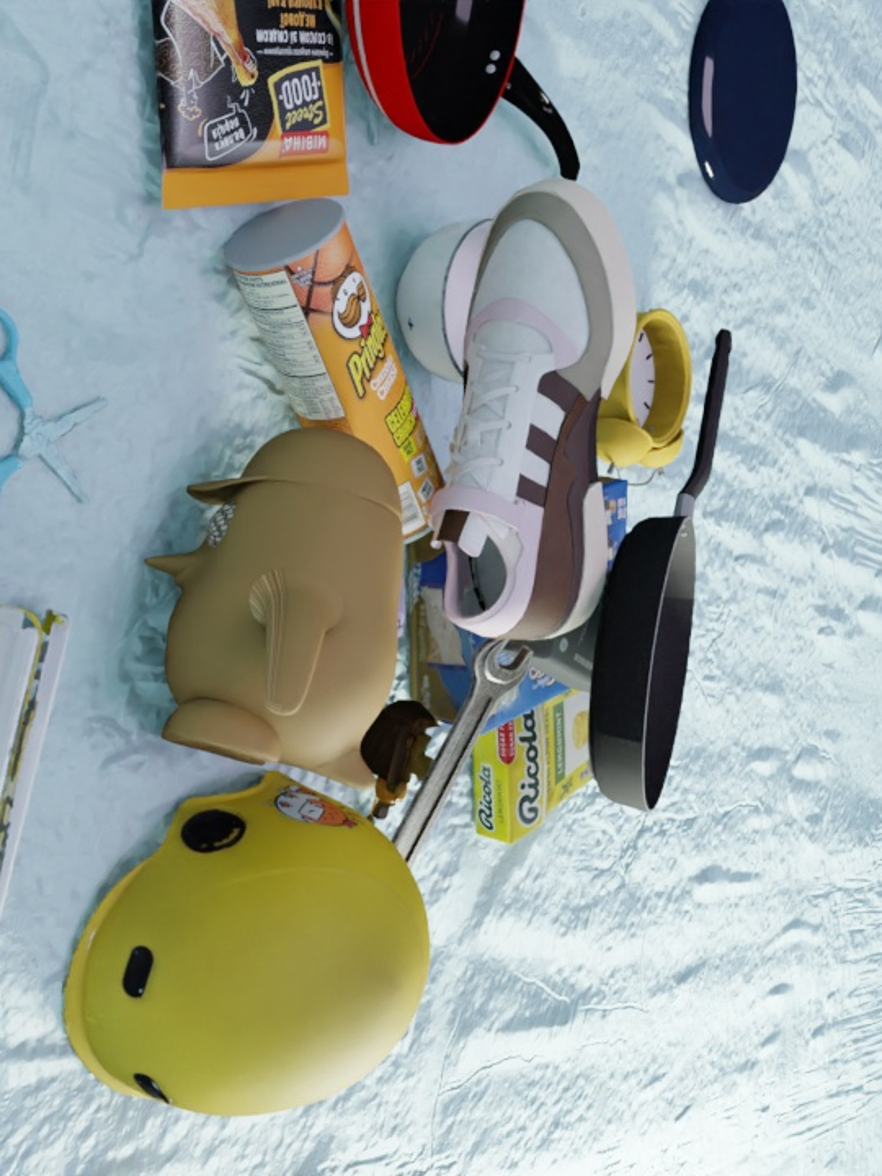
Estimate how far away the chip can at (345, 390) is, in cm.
93.7
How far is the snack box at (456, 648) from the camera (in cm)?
114.3
